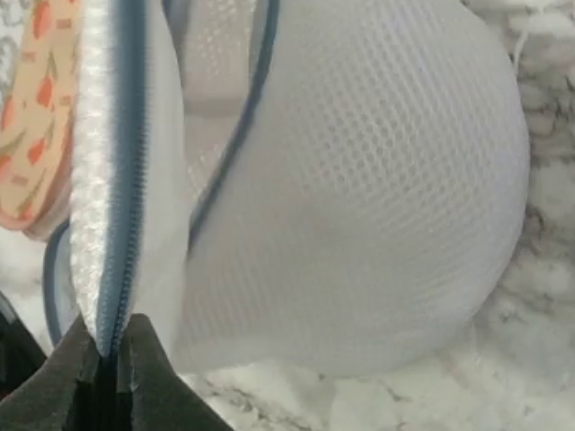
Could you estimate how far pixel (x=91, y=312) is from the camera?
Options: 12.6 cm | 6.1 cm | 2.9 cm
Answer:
12.6 cm
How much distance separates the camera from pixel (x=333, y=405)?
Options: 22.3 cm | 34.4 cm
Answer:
34.4 cm
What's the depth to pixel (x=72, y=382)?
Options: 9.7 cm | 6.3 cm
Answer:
9.7 cm
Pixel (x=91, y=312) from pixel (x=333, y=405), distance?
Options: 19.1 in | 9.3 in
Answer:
9.3 in
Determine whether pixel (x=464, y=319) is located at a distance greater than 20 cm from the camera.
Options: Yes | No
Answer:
Yes
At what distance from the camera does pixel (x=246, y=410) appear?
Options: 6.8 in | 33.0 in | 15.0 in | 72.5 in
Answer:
15.0 in
